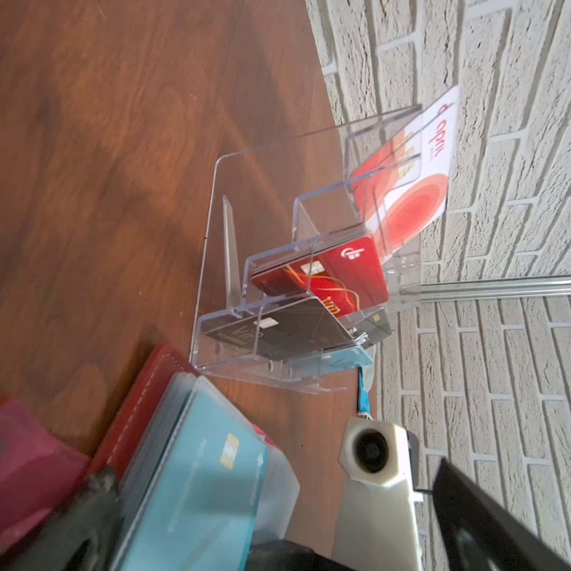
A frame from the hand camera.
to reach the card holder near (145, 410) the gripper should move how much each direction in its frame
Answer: Left by 4.7 centimetres, up by 0.2 centimetres and forward by 2.6 centimetres
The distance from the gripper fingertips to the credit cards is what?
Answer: 3.8 centimetres
